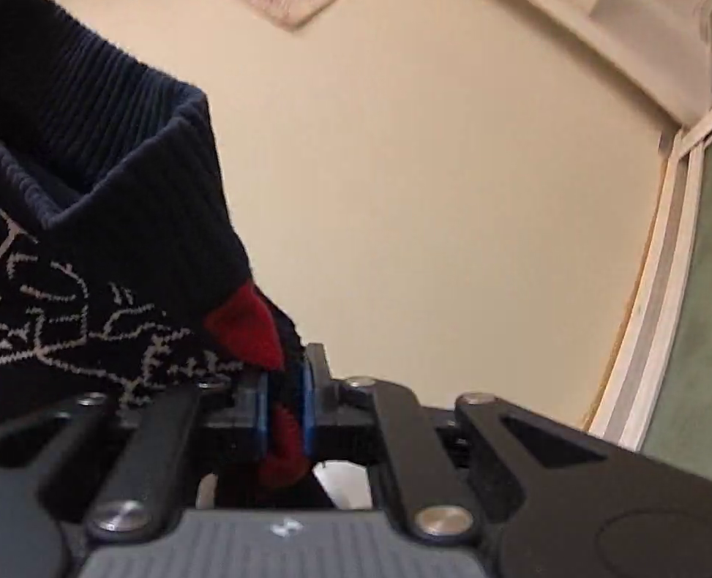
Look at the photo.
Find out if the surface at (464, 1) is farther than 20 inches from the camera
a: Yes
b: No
a
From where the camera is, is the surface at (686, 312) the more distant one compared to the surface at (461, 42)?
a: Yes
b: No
b
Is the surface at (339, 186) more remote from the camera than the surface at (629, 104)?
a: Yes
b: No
b
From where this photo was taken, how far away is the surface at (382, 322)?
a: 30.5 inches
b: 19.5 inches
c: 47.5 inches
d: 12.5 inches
a
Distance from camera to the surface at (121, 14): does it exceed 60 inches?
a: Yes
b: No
b
